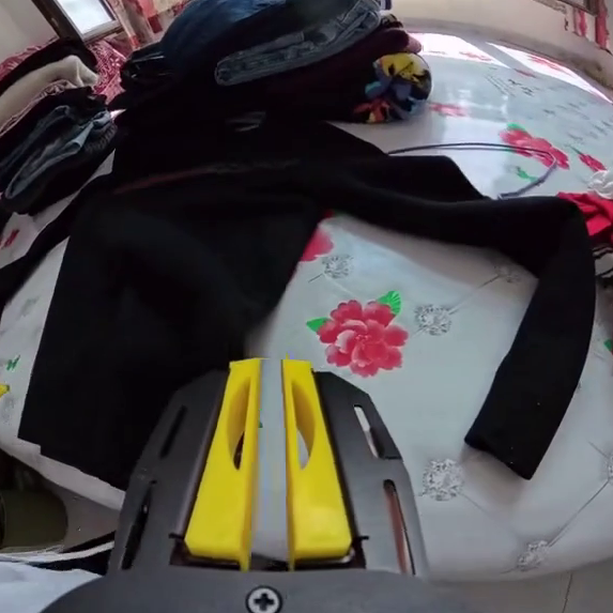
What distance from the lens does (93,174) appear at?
72.7 centimetres

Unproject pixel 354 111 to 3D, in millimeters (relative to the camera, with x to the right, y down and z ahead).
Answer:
(105, -379, 533)

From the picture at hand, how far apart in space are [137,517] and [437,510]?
0.229 meters

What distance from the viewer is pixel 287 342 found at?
0.295 meters

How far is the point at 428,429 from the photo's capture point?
0.229 metres

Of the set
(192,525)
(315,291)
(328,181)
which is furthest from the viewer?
(328,181)

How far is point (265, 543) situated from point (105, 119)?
111.6 centimetres

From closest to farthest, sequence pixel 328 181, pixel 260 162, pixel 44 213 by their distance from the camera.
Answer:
pixel 328 181 < pixel 260 162 < pixel 44 213

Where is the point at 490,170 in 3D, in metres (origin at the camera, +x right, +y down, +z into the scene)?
(0.296, -0.224, 0.421)

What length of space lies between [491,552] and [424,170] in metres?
0.409

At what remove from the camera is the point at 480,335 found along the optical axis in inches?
10.70

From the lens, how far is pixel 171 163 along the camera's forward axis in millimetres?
587

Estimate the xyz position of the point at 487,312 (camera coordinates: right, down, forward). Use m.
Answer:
(0.186, -0.001, 0.284)

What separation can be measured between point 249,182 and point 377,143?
0.231 m

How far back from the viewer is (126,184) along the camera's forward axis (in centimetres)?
58.5

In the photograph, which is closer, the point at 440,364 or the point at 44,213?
the point at 440,364

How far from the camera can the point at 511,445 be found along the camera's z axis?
19.0 centimetres

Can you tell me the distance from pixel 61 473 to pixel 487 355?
19.96 inches

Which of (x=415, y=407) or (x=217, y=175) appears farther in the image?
(x=217, y=175)

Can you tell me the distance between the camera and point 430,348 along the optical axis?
27.1 cm

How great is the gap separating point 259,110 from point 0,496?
163.7cm

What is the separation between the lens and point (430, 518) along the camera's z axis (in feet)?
0.616

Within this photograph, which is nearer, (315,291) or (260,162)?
(315,291)
